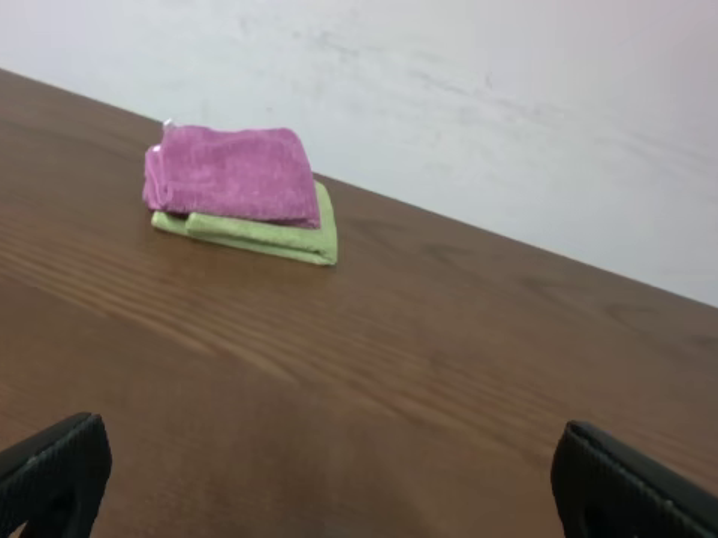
| the purple cloth size along longest axis | 0.153 meters |
| the purple cloth near 226,174–the green towel near 305,245 distance | 0.097 meters |
